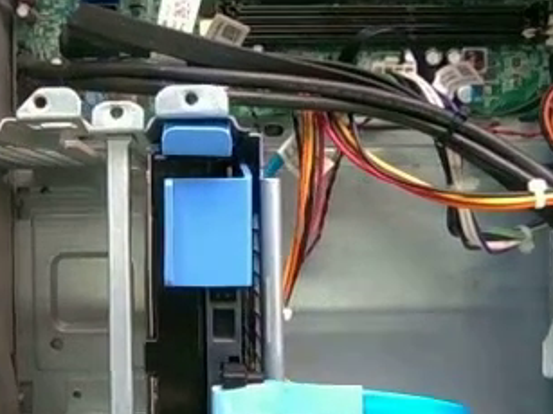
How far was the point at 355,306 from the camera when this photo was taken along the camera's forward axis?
0.336 meters

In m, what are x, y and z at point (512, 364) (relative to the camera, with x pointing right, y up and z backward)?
(0.109, -0.074, -0.344)

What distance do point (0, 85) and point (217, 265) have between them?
16.2cm

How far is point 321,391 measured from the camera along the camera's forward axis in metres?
0.167

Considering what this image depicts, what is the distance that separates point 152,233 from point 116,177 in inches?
0.64

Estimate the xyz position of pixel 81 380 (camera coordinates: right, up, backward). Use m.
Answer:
(-0.088, -0.079, -0.316)

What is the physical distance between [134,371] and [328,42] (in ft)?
0.609

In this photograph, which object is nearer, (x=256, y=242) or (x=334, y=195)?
(x=256, y=242)

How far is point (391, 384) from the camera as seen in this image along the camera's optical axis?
13.25 inches

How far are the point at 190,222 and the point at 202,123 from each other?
0.024 metres

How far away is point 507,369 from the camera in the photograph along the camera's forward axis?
34.4 cm

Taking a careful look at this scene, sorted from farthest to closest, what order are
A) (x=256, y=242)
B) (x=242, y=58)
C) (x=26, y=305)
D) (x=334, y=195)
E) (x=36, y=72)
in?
1. (x=334, y=195)
2. (x=26, y=305)
3. (x=36, y=72)
4. (x=242, y=58)
5. (x=256, y=242)

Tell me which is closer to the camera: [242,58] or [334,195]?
[242,58]

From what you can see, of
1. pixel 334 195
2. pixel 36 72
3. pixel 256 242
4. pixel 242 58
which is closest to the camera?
pixel 256 242

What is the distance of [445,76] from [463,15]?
32 millimetres

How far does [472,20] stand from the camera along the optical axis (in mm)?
320

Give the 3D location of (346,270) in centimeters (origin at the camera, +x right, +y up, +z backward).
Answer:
(3.2, -3.0, -33.5)

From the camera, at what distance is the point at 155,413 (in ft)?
0.570

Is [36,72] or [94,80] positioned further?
[36,72]

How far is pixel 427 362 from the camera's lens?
0.339 meters

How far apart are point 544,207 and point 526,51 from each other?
4.39 inches

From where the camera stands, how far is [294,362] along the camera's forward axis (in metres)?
0.331

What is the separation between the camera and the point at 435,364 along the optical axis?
0.340m
